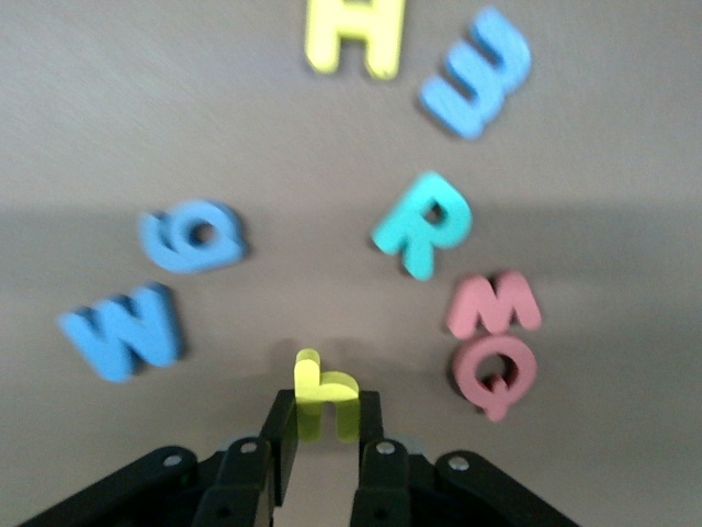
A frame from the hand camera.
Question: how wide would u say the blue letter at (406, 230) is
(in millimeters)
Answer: 26 mm

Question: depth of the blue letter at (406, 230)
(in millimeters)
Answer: 157 mm

